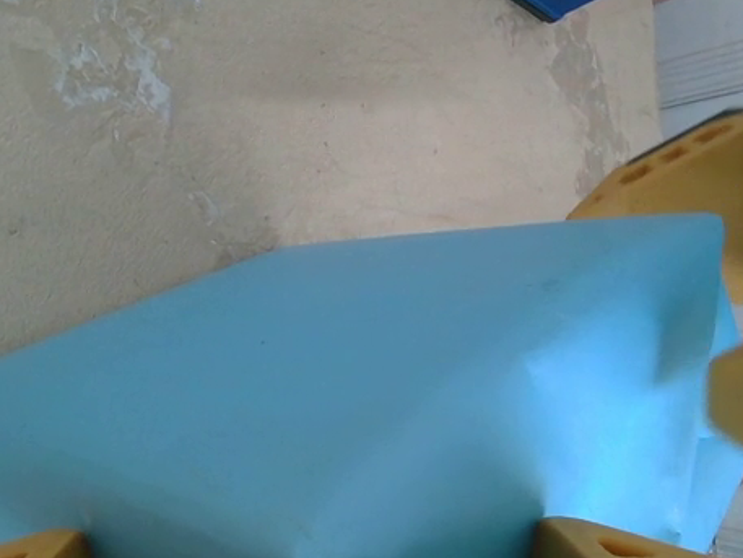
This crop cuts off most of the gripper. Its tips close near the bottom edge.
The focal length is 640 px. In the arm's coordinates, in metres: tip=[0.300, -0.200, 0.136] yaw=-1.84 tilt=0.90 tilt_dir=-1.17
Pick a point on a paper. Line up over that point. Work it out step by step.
Paper: pixel (353, 405)
Going straight down, the gripper lands at: (304, 551)
Offset right in the picture ~ -0.001 m
Offset up in the picture ~ 0.023 m
Picture right, in the arm's axes = (cos(yaw), sin(yaw)) = (cos(-1.84), sin(-1.84)) = (-0.266, -0.964)
Picture up, in the arm's axes = (-sin(yaw), cos(yaw)) = (0.964, -0.266)
Move = offset right * picture right + offset up * picture up = -0.001 * (-0.266, -0.964) + 0.023 * (0.964, -0.266) = (0.022, -0.005) m
Goal = tip + move = (0.300, -0.200) + (0.022, -0.005) = (0.322, -0.205) m
Distance to move = sqrt(0.022**2 + (-0.005)**2) = 0.023 m
Already lined up (within 0.02 m)? 0.023 >= 0.02, so no
